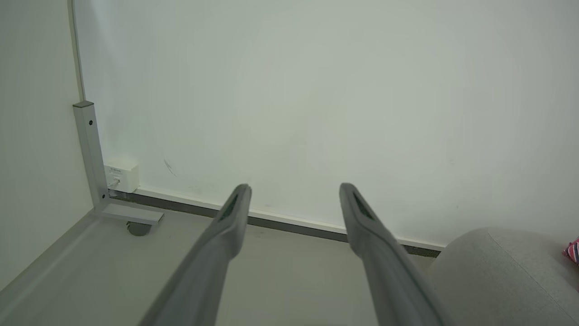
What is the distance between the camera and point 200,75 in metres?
0.591

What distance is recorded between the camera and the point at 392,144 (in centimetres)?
67.9

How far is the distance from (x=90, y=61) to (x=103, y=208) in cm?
41.5

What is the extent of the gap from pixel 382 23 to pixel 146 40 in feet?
1.972

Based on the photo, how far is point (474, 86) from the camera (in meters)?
0.598

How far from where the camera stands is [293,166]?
0.717 metres

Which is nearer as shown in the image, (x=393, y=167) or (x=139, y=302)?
(x=139, y=302)

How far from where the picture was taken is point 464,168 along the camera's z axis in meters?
0.715

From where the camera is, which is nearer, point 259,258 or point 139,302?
point 139,302

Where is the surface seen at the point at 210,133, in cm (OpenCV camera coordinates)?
(-24.3, -12.1, 66.7)

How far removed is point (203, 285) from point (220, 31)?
0.635 metres

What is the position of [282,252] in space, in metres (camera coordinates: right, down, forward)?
(-0.030, 0.271, 0.757)

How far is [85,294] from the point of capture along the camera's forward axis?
0.493 m

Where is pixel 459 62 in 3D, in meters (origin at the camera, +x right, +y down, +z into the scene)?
(0.452, -0.296, 0.571)

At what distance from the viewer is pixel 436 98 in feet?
2.016

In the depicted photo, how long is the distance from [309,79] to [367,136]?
242 millimetres

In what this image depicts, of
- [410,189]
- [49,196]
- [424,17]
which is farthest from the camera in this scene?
[410,189]

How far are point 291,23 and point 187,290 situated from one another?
623 millimetres

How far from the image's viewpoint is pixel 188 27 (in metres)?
0.539

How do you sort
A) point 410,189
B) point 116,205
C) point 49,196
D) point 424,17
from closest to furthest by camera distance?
point 49,196 < point 424,17 < point 116,205 < point 410,189

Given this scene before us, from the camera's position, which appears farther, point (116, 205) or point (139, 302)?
point (116, 205)

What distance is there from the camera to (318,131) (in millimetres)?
663

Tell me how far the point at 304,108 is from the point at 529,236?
0.659 meters
